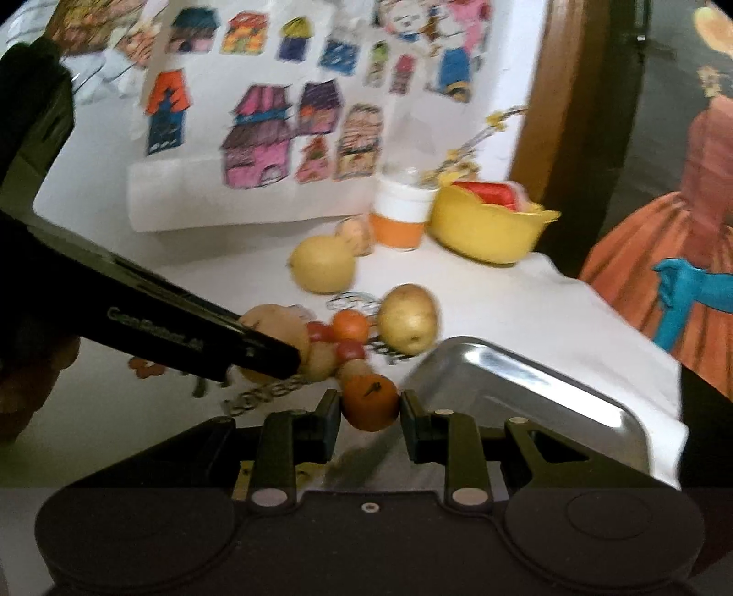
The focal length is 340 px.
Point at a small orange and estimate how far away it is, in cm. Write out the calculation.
Location: (349, 323)
Edge pixels: (331, 322), (369, 329)
Apparent size = √((369 - 331)² + (329 - 322)²) = 39 px
True size ≈ 2.9 cm
Depth = focal length · true size / apparent size = 340 · 2.9 / 39 = 25.3 cm
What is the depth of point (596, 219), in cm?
63.6
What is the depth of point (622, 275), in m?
0.63
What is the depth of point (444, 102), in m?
0.45
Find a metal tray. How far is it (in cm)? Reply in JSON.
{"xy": [469, 375], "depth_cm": 26.0}
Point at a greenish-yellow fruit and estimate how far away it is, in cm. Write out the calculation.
Location: (321, 263)
Edge pixels: (289, 264), (355, 264)
Apparent size = 355 - 289 = 66 px
True size ≈ 6.0 cm
Depth = focal length · true size / apparent size = 340 · 6.0 / 66 = 30.9 cm
